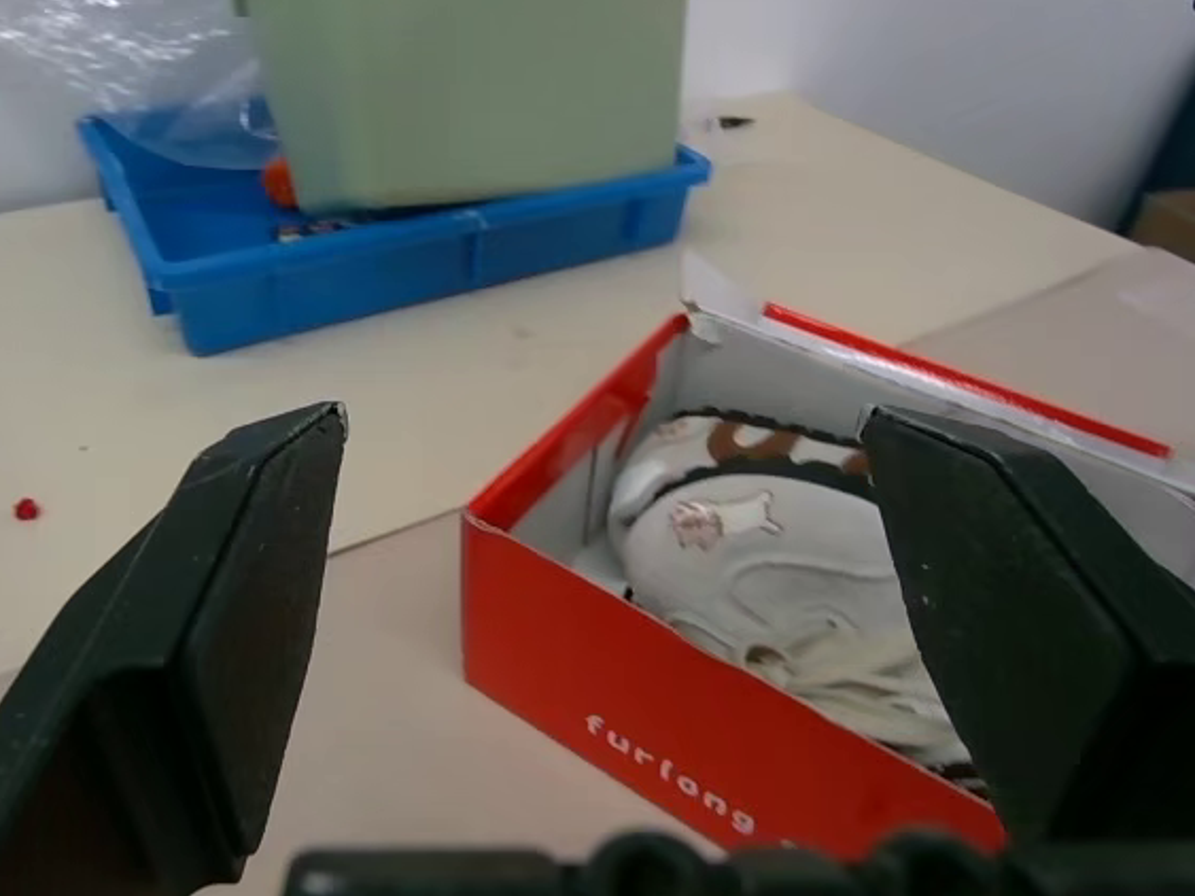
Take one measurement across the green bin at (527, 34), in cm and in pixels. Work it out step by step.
Physical span ≈ 26.3 cm
Endpoints: (258, 49), (682, 26)
Span in the image = √((682 − 258)² + (49 − 26)²) = 425 px
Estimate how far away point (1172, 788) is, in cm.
6.1
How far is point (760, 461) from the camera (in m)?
0.29
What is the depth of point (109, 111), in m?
0.51
